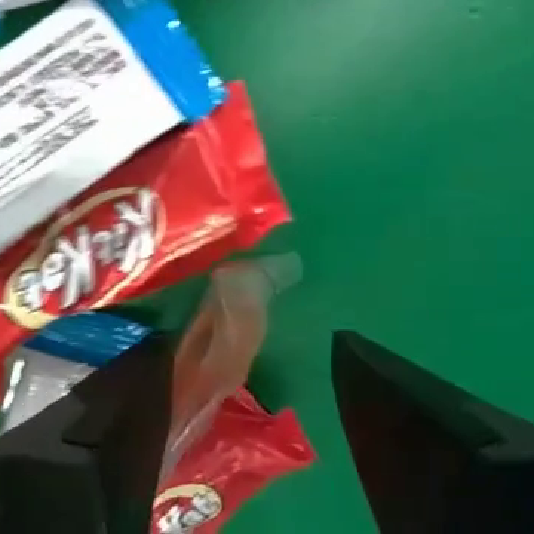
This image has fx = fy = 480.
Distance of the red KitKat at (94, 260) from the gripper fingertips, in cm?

4.3

